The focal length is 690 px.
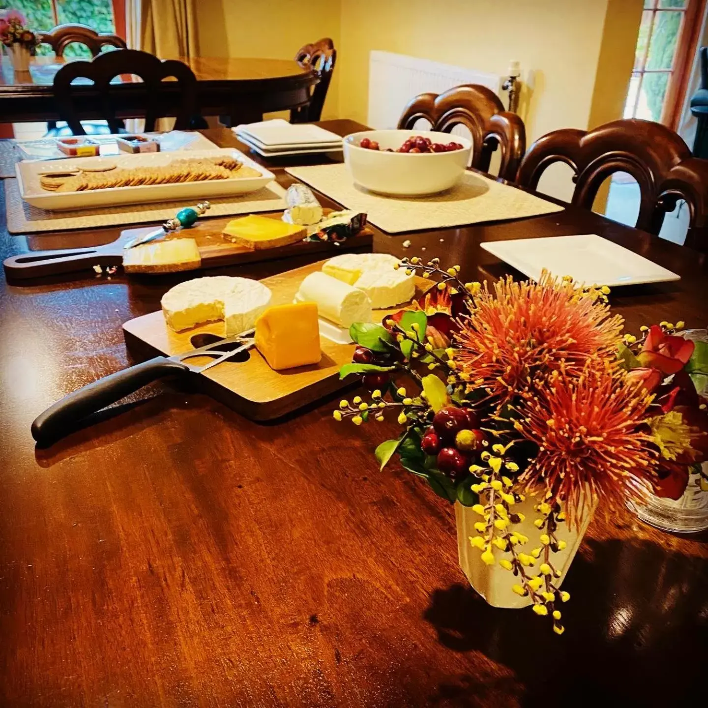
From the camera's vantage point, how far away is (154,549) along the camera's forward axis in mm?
574

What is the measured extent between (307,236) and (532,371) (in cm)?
84

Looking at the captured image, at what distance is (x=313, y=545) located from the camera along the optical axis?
1.92ft

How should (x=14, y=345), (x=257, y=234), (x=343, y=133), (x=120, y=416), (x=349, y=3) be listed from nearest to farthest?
(x=120, y=416), (x=14, y=345), (x=257, y=234), (x=343, y=133), (x=349, y=3)

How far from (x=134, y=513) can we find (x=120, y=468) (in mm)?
75

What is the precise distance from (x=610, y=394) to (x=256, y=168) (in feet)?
4.10

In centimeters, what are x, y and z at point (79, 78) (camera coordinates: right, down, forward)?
(-126, -126, 313)

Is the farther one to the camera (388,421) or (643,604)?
(388,421)

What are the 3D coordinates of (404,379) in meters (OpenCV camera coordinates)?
(0.06, 0.03, 0.83)

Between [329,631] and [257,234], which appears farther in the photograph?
[257,234]

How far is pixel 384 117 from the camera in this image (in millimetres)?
4375

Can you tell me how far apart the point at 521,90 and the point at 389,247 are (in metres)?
2.37

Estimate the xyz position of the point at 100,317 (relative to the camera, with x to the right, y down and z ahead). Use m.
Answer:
(-0.36, -0.05, 0.98)

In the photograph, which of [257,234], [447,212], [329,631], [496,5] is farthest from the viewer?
[496,5]

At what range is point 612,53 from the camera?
2809 millimetres

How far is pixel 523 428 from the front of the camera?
411mm

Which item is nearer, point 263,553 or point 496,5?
point 263,553

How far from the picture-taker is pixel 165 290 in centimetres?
105

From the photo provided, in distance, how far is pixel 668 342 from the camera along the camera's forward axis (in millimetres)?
468

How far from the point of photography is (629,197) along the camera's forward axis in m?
4.88

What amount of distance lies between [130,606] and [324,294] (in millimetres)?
462

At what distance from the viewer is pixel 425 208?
1.44 metres

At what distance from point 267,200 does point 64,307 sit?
561 mm
